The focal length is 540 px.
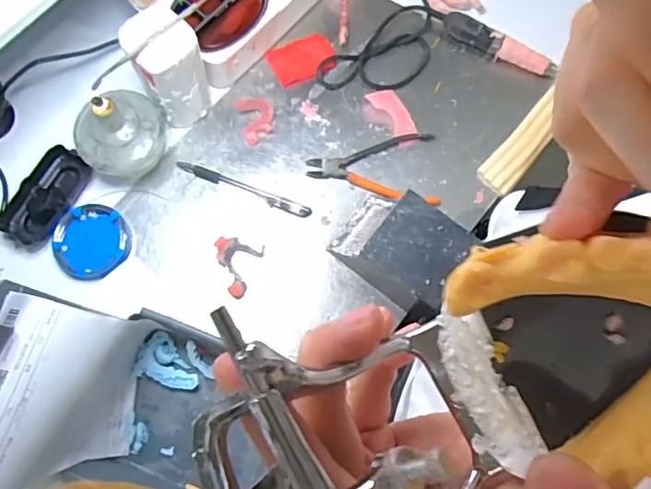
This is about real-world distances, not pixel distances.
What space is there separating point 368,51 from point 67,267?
0.425 meters

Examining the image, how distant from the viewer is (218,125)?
2.048 feet

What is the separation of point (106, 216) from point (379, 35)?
0.386 m

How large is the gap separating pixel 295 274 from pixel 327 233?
0.190 feet

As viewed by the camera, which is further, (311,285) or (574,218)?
(311,285)

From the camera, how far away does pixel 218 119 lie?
0.625 m

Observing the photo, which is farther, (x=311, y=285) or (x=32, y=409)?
(x=311, y=285)

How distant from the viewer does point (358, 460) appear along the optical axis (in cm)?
15.6

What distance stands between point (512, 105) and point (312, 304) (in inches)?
13.41

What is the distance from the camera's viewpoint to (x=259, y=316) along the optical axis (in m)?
0.564

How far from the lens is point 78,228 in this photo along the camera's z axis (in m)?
0.583

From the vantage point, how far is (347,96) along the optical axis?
0.642m

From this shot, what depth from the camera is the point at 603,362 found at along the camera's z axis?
14.4 centimetres

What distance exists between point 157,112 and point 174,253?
0.151 m

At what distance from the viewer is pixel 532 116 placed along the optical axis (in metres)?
0.635

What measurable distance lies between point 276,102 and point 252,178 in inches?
4.04

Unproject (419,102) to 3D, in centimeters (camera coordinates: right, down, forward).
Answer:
(11.1, -16.8, 63.9)

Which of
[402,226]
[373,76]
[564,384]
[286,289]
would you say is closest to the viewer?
[564,384]

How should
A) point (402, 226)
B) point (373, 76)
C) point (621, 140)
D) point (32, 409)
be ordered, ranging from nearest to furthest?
1. point (621, 140)
2. point (32, 409)
3. point (402, 226)
4. point (373, 76)

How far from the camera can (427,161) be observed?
24.51 inches

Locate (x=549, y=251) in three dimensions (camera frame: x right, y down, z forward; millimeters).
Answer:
(54, 2, 129)

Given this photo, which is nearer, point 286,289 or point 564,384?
point 564,384

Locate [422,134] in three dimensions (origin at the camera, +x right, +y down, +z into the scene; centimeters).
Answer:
(11.4, -12.9, 62.8)
